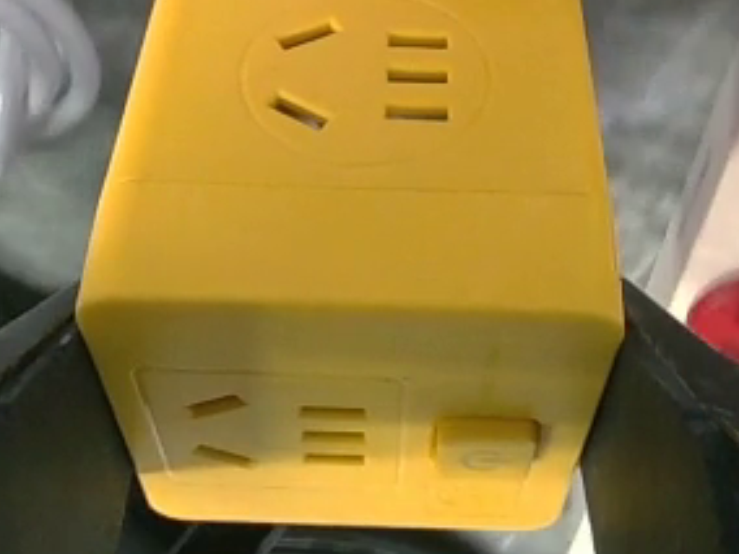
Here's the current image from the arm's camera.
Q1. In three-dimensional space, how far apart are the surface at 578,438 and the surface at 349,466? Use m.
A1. 0.028

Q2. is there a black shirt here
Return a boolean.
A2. false

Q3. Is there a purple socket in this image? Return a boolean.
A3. false

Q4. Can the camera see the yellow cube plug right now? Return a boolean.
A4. true

